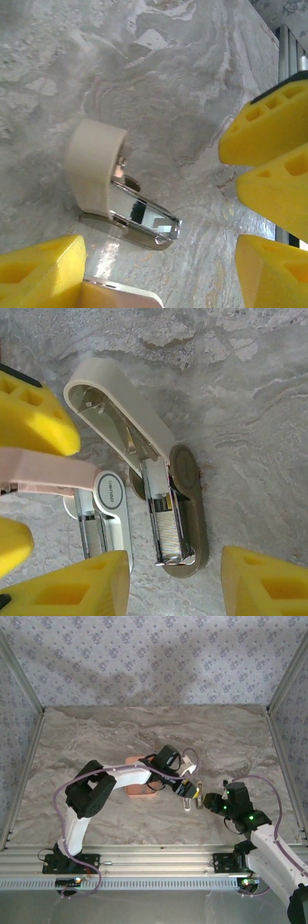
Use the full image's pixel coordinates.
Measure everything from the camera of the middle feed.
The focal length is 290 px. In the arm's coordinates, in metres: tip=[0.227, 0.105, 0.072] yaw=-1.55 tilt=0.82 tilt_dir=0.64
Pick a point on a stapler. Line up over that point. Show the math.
Stapler: at (108, 505)
Where the gripper would land: (238, 543)
Gap right in the picture: about -0.069 m
Gap up in the picture: about 0.019 m
Picture right, in the arm's axes = (cos(yaw), sin(yaw)) = (cos(-1.55), sin(-1.55)) = (0.021, -1.000)
Picture up, in the arm's axes = (-sin(yaw), cos(yaw)) = (1.000, 0.021)
Move = gap right * picture right + gap up * picture up = -0.069 * (0.021, -1.000) + 0.019 * (1.000, 0.021) = (0.018, 0.069) m
Goal = tip + move = (0.227, 0.105) + (0.018, 0.069) = (0.245, 0.174) m
Length of the move = sqrt(0.018^2 + 0.069^2) = 0.071 m
Lined up before the move (within 0.02 m)? 0.071 >= 0.02, so no
